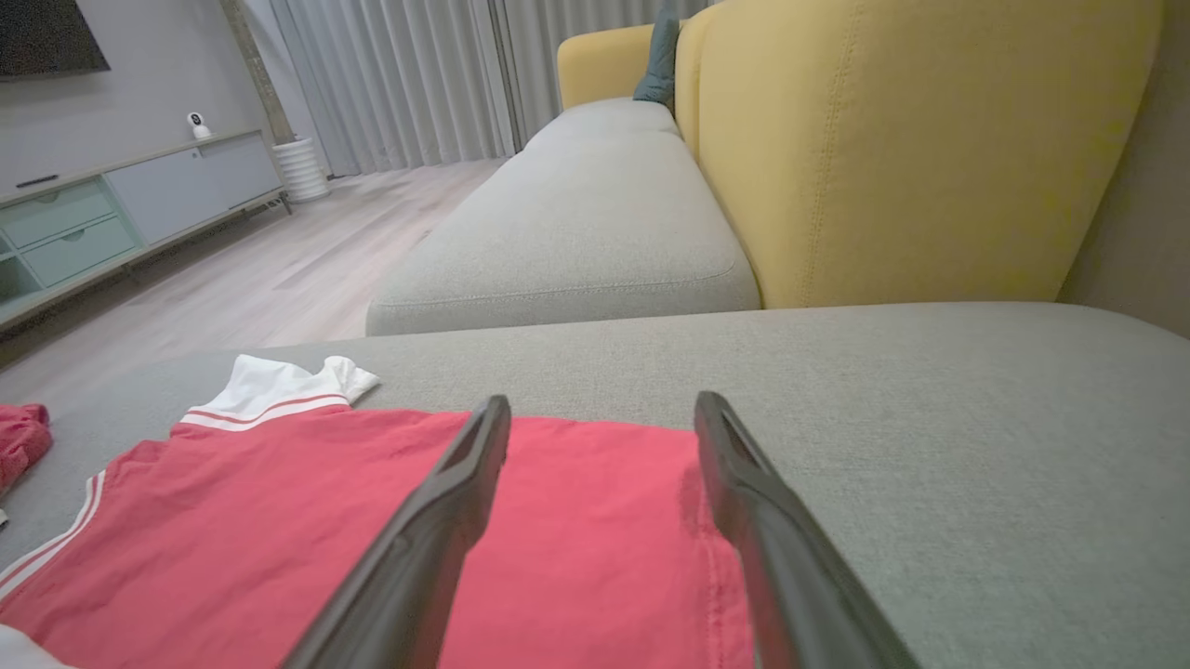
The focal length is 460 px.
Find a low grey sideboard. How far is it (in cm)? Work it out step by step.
Location: (113, 212)
Edge pixels: (103, 166), (142, 256)
Size in the image = √((142 − 103)² + (256 − 166)²) = 98 px
Physical size ≈ 37.6 cm
Distance from the camera = focal length × physical size / size in the image = 460 × 37.6 / 98 = 176.5 cm
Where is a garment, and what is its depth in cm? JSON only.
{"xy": [237, 512], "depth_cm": 27.7}
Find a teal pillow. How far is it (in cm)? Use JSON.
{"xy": [654, 89], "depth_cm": 208.4}
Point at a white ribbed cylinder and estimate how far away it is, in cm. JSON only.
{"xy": [308, 187], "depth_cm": 302.8}
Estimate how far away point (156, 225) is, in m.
1.99
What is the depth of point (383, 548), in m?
0.07
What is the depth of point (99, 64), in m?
1.95
